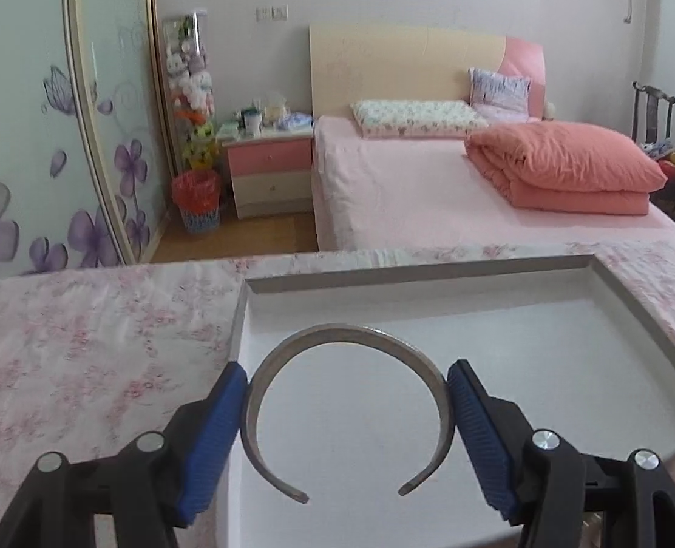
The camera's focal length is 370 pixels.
Q1. Can you tell me whether pixel (405, 158) or pixel (440, 539) is closer to the camera?
A1. Pixel (440, 539).

Q2. Can you measure pixel (43, 254) to pixel (169, 252)? A rough figure will do.
A2. 85 centimeters.

Q3. For this image, determine the depth of pixel (292, 454). A rough figure will do.
A3. 20 centimeters.

Q4. Camera distance of pixel (345, 541)? A rough figure will do.
A4. 15 centimeters.

Q5. Is pixel (43, 254) less than 200 centimeters out from the lens? Write 1 for yes and 0 for no.
A5. 1

Q6. Is pixel (169, 252) more than 70 centimeters from where the picture was taken? Write 1 for yes and 0 for no.
A6. 1

